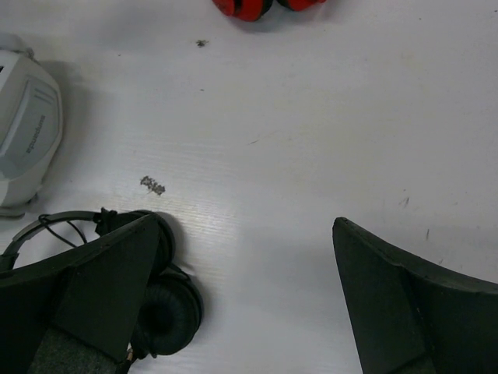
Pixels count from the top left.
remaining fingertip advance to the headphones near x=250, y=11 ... 24.7 centimetres.
